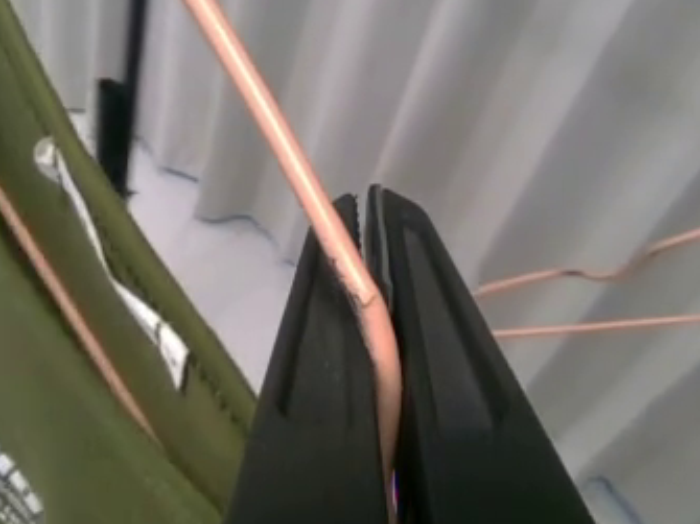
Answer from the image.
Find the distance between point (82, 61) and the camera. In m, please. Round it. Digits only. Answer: 1.6
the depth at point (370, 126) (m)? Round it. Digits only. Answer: 1.3
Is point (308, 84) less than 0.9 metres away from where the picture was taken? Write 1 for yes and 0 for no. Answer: 0
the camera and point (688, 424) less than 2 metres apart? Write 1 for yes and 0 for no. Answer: 1
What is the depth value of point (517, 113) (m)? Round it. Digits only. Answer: 1.1
